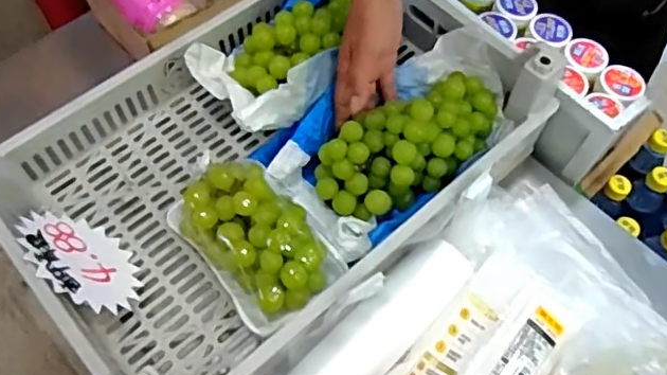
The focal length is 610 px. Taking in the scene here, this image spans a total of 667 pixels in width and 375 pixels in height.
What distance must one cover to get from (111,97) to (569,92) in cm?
53.1

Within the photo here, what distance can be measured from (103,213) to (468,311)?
426 millimetres

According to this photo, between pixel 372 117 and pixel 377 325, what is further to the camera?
pixel 372 117

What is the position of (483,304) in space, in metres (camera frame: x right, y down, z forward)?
(0.155, 0.121, 0.634)

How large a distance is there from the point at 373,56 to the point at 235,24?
0.747 ft

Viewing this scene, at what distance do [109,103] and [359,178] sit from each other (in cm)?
31.2

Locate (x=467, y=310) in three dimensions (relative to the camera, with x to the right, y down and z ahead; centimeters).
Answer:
(13.9, 12.8, 63.5)

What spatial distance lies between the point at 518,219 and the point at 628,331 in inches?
6.46

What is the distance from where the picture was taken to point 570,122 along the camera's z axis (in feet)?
2.353

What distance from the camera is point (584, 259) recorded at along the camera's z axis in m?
0.706

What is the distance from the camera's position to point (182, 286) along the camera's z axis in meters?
0.669

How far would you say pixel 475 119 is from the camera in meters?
0.676

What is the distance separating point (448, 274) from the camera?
648 mm

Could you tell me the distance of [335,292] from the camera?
0.593 meters

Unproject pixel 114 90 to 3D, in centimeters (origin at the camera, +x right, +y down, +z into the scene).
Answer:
(-25.7, -11.4, 72.6)

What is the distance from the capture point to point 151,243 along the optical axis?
2.290ft

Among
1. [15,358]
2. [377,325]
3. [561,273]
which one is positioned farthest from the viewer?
[15,358]

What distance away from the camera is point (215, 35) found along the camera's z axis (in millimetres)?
778

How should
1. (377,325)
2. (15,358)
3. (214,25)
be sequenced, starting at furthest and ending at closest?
(15,358) > (214,25) > (377,325)

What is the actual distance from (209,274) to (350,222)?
6.47 inches

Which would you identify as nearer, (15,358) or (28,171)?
(28,171)

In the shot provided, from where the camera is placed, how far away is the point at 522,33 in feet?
2.591

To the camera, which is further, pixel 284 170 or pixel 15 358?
pixel 15 358
